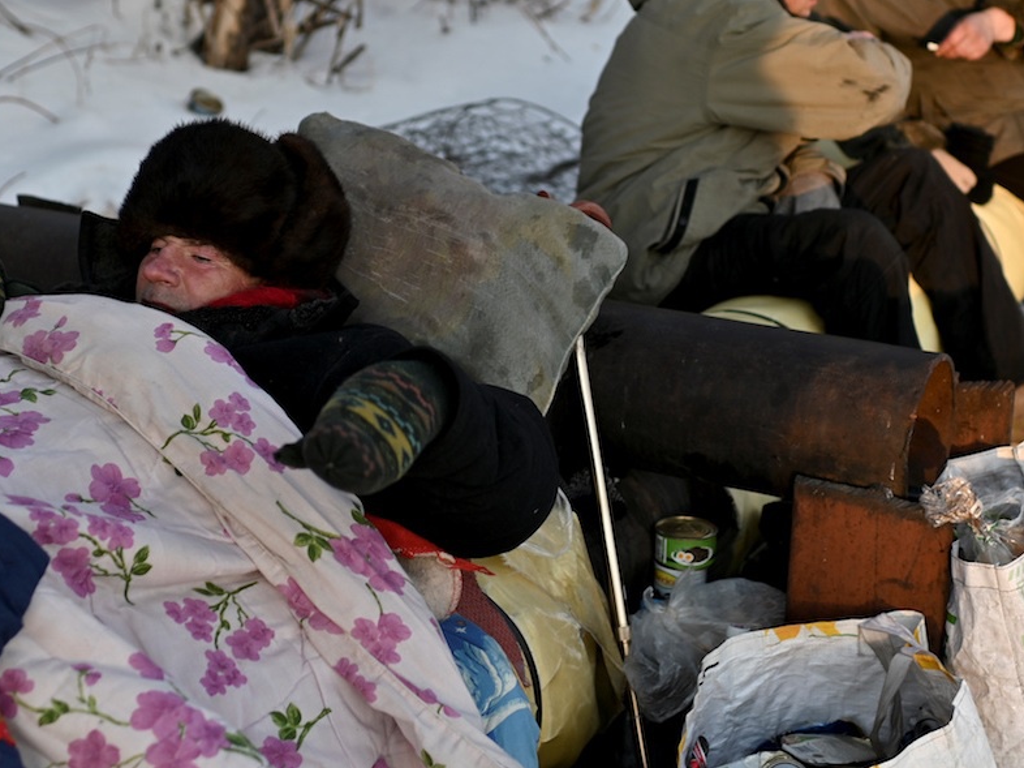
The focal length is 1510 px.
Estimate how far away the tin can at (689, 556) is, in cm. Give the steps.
Edge pixels: (667, 516), (667, 597)
Real span ≈ 14.2 cm
Span in pixels = 597 - 516 = 81 px
Depth = focal length * real span / span in pixels = 1510 * 14.2 / 81 = 264.7 cm
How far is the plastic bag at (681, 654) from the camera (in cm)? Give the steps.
Edge pixels: (643, 713), (783, 591)
Real span ≈ 30.8 cm
Span in pixels = sqrt((783 - 643)^2 + (713 - 591)^2) = 186 px
Depth = focal length * real span / span in pixels = 1510 * 30.8 / 186 = 250.0 cm
